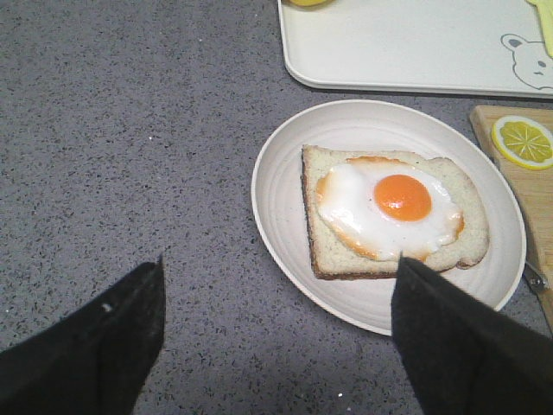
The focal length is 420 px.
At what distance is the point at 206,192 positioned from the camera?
32.0 cm

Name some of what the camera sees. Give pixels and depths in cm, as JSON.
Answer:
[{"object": "lemon slice", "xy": [523, 141], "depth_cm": 36.6}, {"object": "white tray", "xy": [406, 44], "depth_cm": 45.5}, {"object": "round white plate", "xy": [285, 185], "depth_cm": 32.8}, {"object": "sandwich", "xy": [393, 212], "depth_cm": 29.9}]

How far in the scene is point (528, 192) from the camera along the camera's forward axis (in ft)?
1.11

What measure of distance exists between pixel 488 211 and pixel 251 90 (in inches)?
8.77

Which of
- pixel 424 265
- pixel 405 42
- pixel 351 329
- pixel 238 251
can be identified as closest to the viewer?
pixel 424 265

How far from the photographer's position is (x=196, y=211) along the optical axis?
310 mm

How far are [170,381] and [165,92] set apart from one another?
236 millimetres

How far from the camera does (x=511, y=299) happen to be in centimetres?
30.3

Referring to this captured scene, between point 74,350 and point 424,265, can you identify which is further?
point 424,265

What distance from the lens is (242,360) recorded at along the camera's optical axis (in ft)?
0.84

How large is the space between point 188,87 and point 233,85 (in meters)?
0.04

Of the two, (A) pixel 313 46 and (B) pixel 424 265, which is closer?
(B) pixel 424 265

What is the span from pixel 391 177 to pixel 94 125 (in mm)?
237

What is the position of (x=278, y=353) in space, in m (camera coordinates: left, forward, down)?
(-0.001, 0.261, 0.101)

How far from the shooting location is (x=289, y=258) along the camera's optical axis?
0.28m

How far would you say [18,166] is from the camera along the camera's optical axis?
31.4 centimetres

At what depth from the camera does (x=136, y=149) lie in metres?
0.34

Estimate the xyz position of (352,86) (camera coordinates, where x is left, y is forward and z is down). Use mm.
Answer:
(-70, 398, -95)
